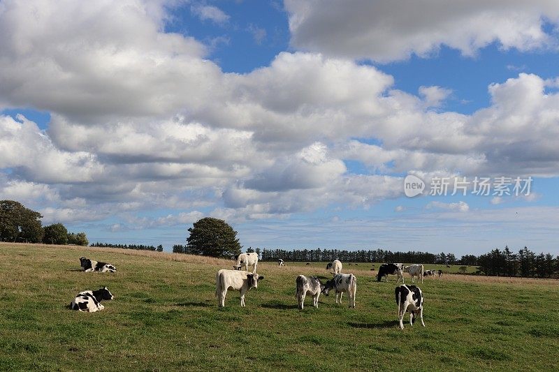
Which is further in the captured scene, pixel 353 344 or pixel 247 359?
pixel 353 344

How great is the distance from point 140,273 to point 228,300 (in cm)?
1077

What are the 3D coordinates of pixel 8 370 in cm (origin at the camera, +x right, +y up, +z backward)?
(-695, -475, -1126)

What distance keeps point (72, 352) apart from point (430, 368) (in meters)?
11.0

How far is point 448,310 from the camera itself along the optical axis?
2409 centimetres

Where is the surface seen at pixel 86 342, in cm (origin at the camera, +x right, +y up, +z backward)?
(-629, -510, -1428)

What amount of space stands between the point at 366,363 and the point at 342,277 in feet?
32.6

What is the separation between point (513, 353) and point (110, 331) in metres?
14.9

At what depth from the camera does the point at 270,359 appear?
1330 cm

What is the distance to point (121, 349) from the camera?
1368 centimetres

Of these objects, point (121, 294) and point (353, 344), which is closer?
point (353, 344)

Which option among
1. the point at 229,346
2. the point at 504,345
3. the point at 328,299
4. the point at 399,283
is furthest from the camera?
the point at 399,283

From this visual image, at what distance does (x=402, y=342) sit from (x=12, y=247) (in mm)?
50148

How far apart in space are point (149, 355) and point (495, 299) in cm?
2487

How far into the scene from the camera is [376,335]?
17469 mm

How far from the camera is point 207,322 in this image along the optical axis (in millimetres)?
17641

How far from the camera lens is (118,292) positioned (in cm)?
2419

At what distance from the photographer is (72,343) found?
14.1m

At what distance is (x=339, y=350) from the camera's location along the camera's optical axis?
1486 centimetres

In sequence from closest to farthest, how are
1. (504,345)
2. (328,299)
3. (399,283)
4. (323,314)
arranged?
1. (504,345)
2. (323,314)
3. (328,299)
4. (399,283)

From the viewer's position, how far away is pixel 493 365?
14844mm

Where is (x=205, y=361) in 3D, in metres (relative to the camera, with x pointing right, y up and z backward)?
(-2.15, -5.06, -12.66)
